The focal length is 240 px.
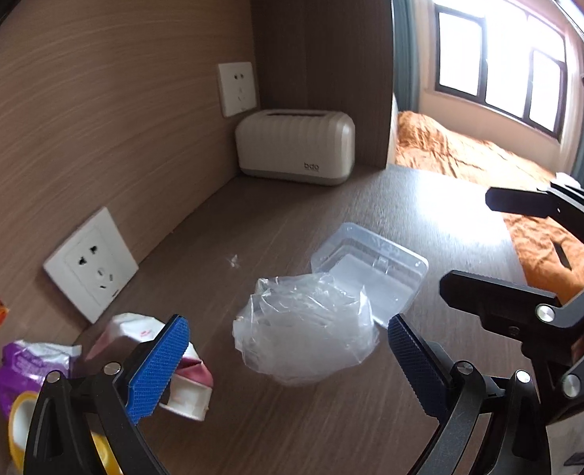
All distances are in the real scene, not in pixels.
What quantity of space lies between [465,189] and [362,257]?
0.285m

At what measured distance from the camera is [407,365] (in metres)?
0.082

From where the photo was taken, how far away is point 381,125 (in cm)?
34.5

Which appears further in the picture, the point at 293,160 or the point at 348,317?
the point at 293,160

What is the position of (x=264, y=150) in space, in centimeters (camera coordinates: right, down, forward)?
(-3.8, -12.5, 33.4)

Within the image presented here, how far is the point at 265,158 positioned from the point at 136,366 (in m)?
0.321

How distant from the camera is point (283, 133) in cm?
30.9

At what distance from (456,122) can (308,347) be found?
2.553 metres

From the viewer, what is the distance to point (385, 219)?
0.276 meters

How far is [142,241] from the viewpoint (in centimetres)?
23.7

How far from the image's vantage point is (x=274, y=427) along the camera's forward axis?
0.387 feet

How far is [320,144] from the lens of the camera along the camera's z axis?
0.298 metres

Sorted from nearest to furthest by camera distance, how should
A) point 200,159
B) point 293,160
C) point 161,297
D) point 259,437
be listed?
point 259,437 → point 161,297 → point 200,159 → point 293,160

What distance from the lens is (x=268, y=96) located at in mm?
382

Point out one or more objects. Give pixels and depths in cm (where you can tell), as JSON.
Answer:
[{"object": "crumpled clear plastic bag", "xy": [306, 331]}, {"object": "tiny white scrap", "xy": [233, 261], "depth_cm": 23.6}]

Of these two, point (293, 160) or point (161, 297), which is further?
point (293, 160)

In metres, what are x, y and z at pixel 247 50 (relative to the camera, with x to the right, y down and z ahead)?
(-0.070, -0.312, 0.311)

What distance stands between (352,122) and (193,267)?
0.303 metres
